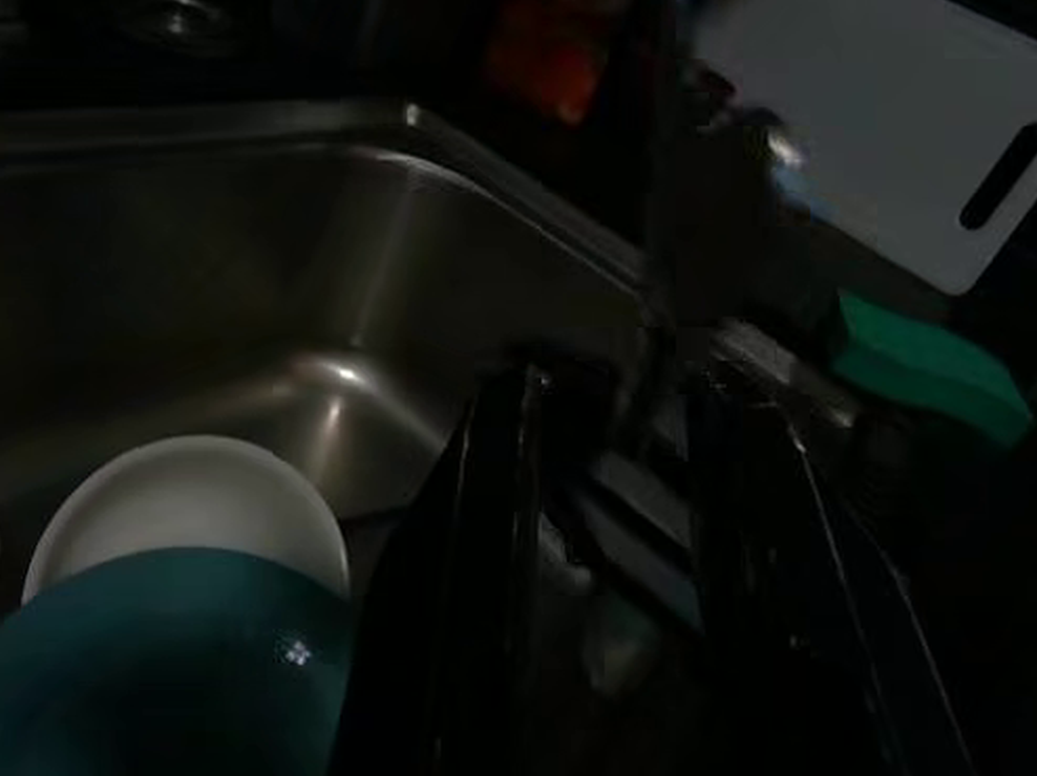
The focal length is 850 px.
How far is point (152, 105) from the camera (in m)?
0.43
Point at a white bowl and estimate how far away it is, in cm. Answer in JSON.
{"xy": [185, 512], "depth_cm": 42.2}
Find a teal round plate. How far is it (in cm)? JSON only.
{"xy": [122, 674], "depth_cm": 36.1}
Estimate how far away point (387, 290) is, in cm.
58.0
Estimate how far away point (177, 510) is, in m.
0.42
